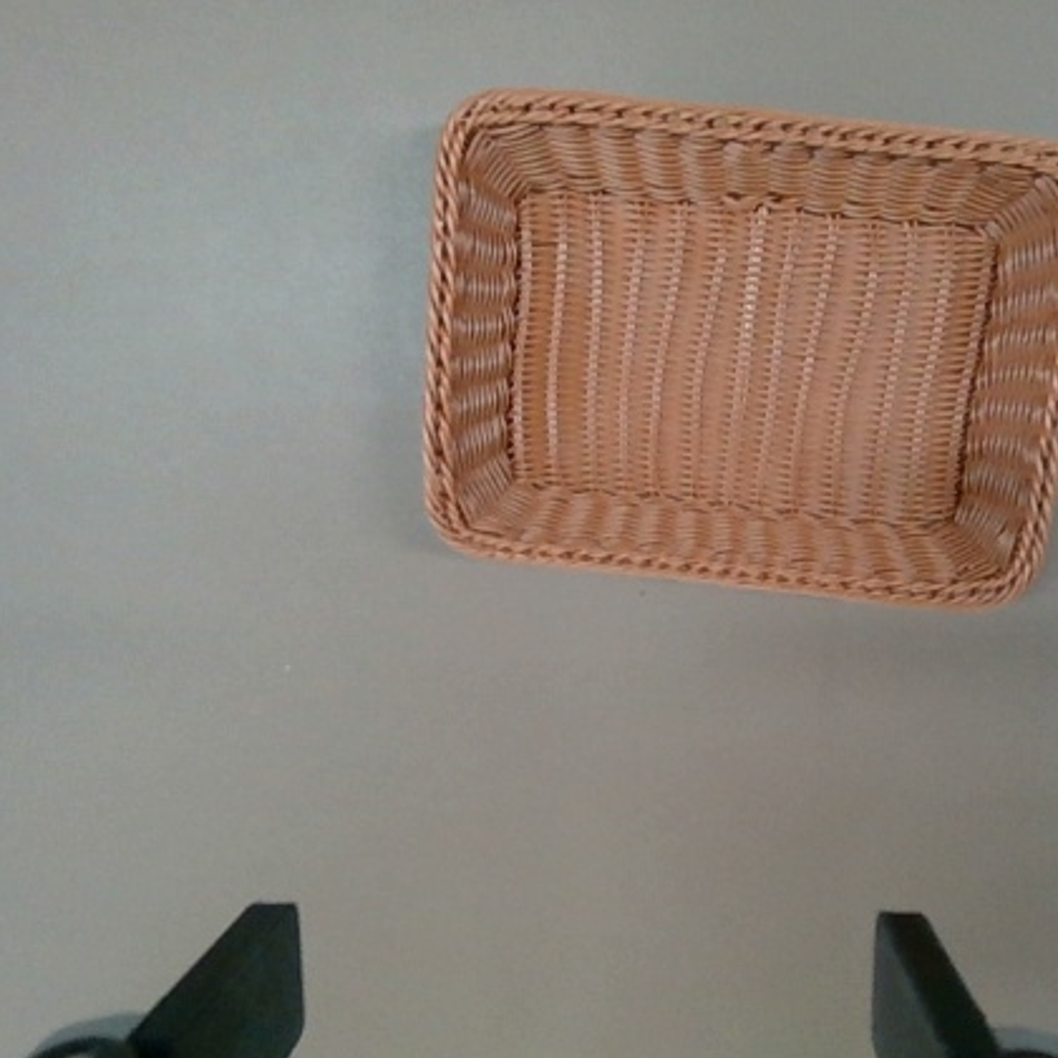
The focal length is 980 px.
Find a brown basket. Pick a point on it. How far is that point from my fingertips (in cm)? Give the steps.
Where the fingertips would meet: at (588, 964), depth ≈ 16.4 cm
Brown basket: at (772, 127), depth ≈ 49.4 cm
Ahead = object depth - fingertip depth = 49.4 - 16.4 = 33.0 cm
Right of the fingertips ≈ 7.2 cm
Down from the fingertips ≈ -30.0 cm
Straight-line distance = √(ahead² + right² + down²) = √(33.0² + 7.2² + (-30.0)²) = 45.2 cm
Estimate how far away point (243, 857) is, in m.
0.669
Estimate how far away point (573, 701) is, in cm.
63.2
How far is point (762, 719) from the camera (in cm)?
62.9
